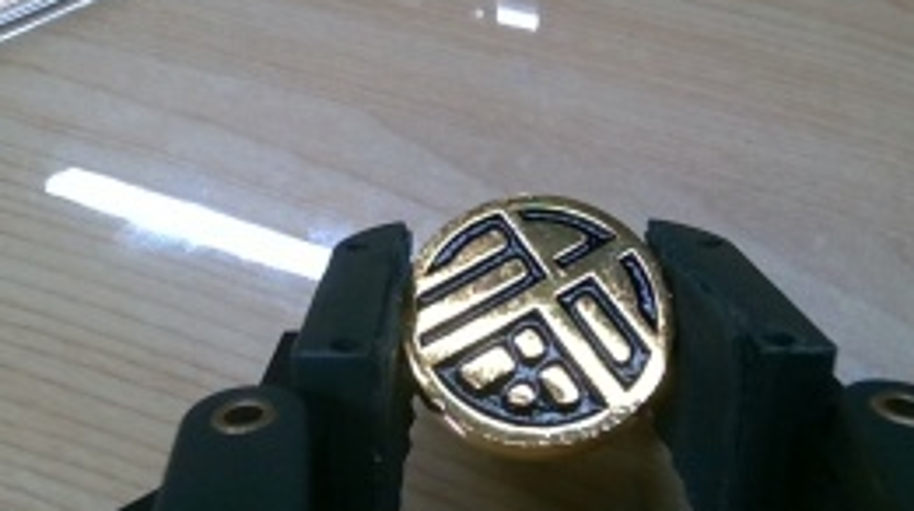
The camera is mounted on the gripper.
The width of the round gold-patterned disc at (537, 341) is 2.7 cm.
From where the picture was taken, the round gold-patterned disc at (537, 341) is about 8.0 cm away.
